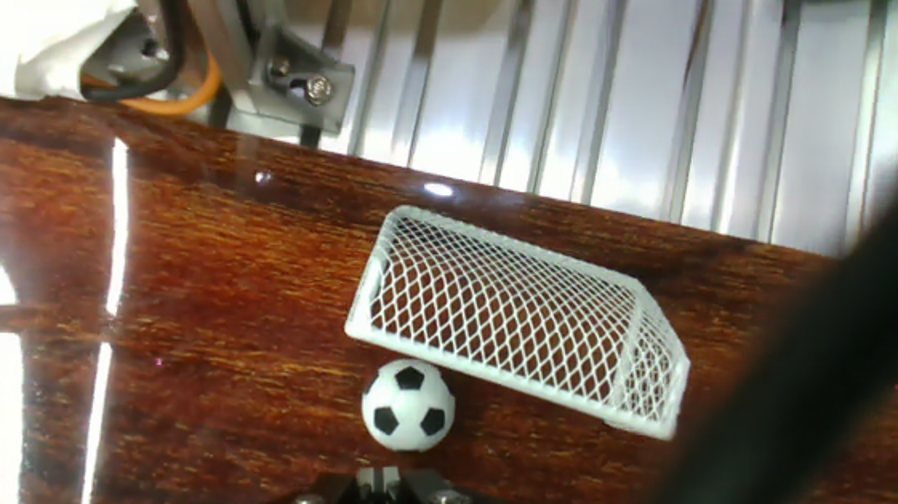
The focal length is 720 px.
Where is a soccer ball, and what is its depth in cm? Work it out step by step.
Pixel: (408, 402)
Edges: (362, 405), (453, 405)
Size in the image = 453 - 362 = 91 px
Physical size ≈ 3.4 cm
Depth = focal length × physical size / size in the image = 720 × 3.4 / 91 = 26.9 cm
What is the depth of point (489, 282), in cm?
29.7
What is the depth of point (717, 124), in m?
0.320
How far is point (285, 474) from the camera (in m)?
0.289
